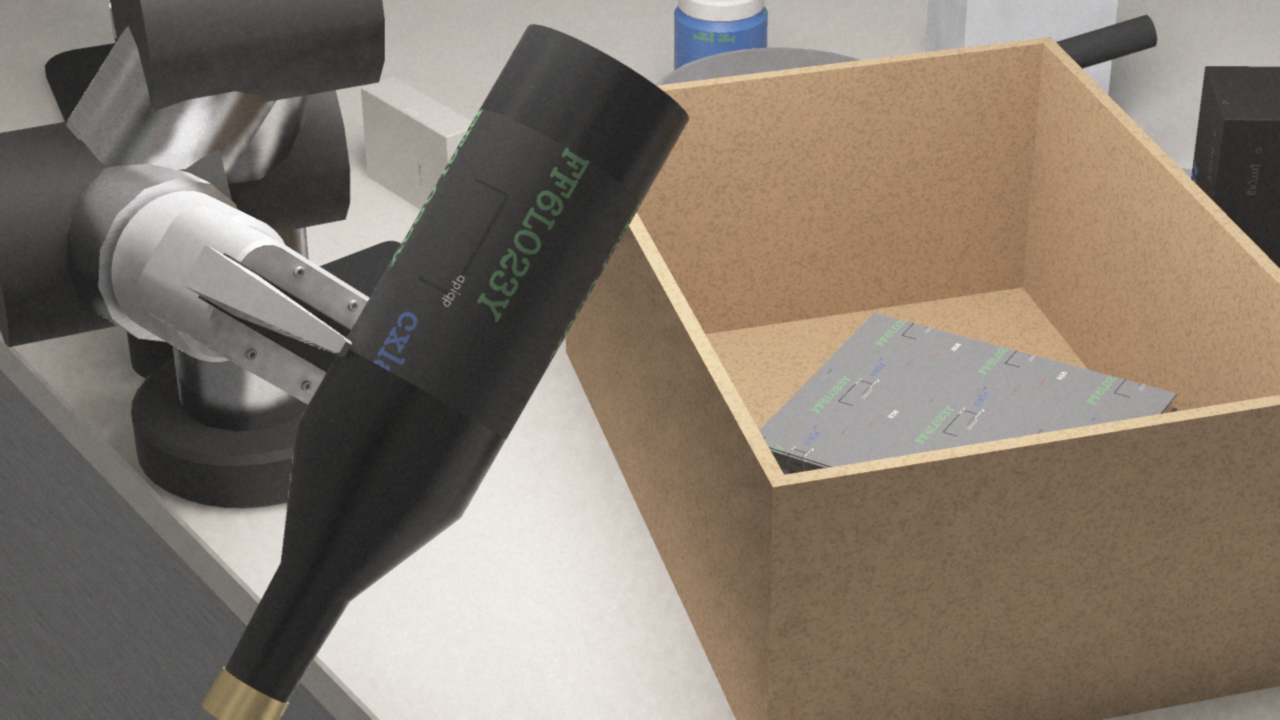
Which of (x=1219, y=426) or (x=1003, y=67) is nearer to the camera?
(x=1219, y=426)

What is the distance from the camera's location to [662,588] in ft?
4.205

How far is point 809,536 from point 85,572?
1.642 metres

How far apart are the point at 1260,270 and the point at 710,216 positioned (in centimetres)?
35.3

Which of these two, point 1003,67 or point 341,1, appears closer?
point 341,1

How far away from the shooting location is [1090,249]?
4.676ft

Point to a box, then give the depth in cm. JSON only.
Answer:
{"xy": [408, 138], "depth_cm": 161.4}

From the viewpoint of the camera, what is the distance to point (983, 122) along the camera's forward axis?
1.466 meters

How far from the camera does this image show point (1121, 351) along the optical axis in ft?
4.604

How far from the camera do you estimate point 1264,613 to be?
1.181 meters

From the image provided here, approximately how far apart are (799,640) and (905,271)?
0.444 m

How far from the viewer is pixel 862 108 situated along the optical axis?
143.9cm

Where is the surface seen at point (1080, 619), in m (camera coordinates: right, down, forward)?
(0.207, 0.122, 1.152)

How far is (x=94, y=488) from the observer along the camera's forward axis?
8.893 feet

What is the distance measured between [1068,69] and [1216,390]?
0.230 meters

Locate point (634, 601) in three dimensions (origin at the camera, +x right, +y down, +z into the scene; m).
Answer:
(-0.003, 0.125, 1.272)

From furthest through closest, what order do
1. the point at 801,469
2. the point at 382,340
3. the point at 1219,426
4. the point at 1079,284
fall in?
the point at 1079,284
the point at 801,469
the point at 1219,426
the point at 382,340

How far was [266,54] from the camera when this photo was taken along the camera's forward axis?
3.700ft
